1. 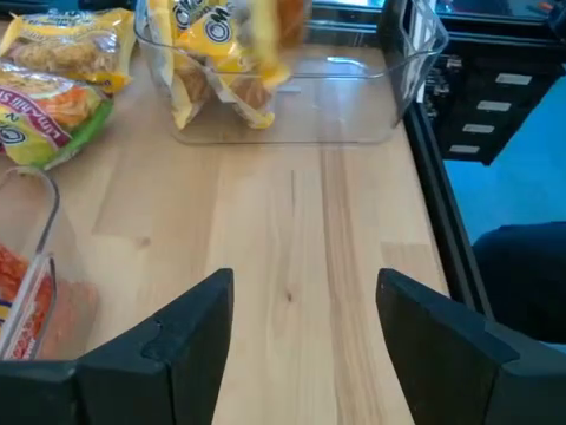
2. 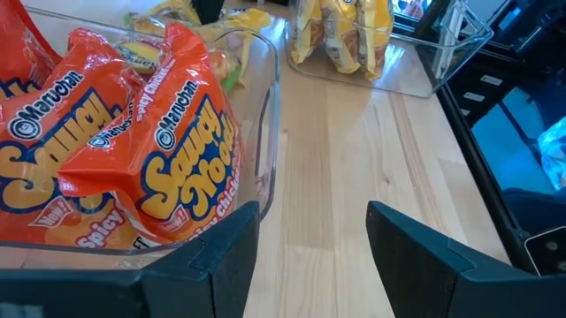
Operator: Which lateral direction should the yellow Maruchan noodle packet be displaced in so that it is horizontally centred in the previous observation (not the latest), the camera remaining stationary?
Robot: right
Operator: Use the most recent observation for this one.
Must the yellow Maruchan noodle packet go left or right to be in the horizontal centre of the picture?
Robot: left
